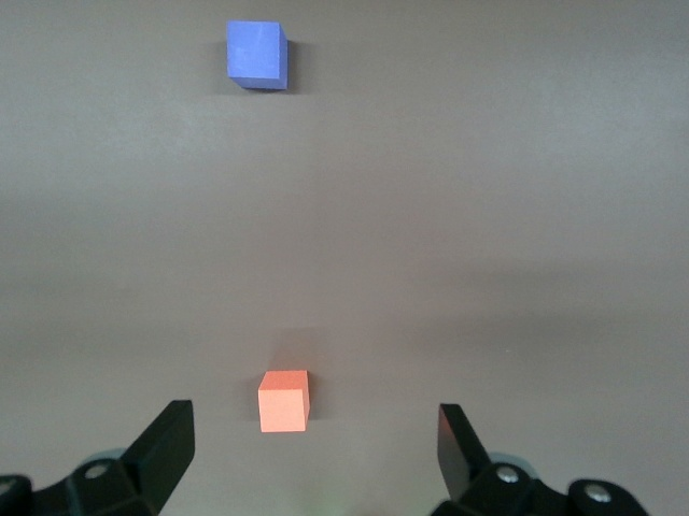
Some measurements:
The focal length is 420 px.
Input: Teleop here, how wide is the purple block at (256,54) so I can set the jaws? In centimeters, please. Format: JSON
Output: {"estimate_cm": 7.1}
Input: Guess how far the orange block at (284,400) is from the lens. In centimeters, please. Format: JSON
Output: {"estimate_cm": 56.2}
